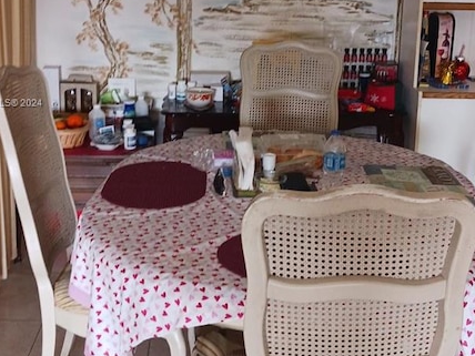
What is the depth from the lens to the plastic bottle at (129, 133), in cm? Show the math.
Opposite edges: (129, 119), (130, 150)
True span across the line of sight ≈ 14.8 cm
Apparent span = sqrt((130 - 129)^2 + (150 - 119)^2) = 31 px
Focal length ≈ 710 px
Distance from the camera = focal length * true span / apparent span = 710 * 14.8 / 31 = 339.0 cm
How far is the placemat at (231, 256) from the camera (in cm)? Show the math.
Opposite edges: (237, 235), (243, 278)
True span across the line of sight ≈ 10.8 cm
Apparent span = sqrt((243 - 237)^2 + (278 - 235)^2) = 43 px
Distance from the camera = focal length * true span / apparent span = 710 * 10.8 / 43 = 178.3 cm
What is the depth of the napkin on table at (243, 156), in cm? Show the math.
Opposite edges: (240, 128), (247, 193)
True span across the line of sight ≈ 19.7 cm
Apparent span = sqrt((247 - 240)^2 + (193 - 128)^2) = 65 px
Distance from the camera = focal length * true span / apparent span = 710 * 19.7 / 65 = 215.2 cm
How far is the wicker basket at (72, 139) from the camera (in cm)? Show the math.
Opposite edges: (57, 135), (88, 131)
True span across the line of sight ≈ 14.3 cm
Apparent span = sqrt((88 - 57)^2 + (135 - 131)^2) = 31 px
Distance from the camera = focal length * true span / apparent span = 710 * 14.3 / 31 = 327.5 cm
